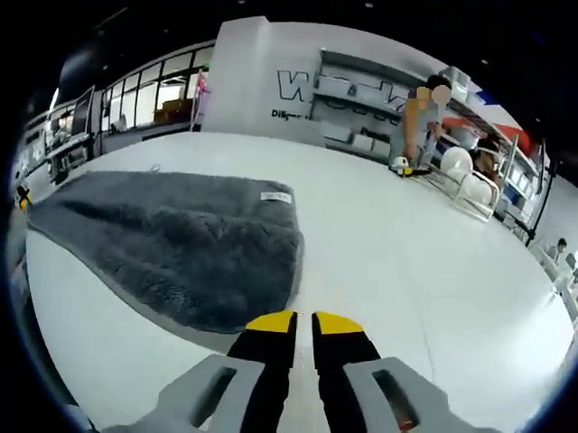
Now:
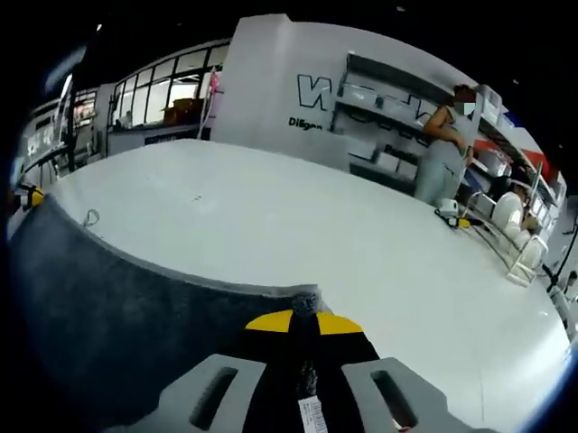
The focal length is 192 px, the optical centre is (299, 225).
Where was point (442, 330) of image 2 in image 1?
[330, 198]
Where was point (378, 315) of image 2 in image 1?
[293, 188]
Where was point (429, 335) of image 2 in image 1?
[320, 197]
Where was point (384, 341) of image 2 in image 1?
[294, 193]
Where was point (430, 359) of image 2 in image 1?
[319, 202]
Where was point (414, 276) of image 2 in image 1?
[318, 185]
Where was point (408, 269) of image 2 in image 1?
[315, 183]
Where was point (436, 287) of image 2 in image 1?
[332, 189]
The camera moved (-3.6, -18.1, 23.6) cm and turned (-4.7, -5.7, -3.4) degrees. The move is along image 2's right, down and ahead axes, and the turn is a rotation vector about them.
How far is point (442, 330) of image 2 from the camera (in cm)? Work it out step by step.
Same point in image 1: (330, 198)
Lens distortion: too large to triangulate
Depth: about 12.5 cm
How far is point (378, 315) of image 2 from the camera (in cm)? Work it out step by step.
Same point in image 1: (293, 188)
Lens distortion: too large to triangulate
Depth: about 14.0 cm
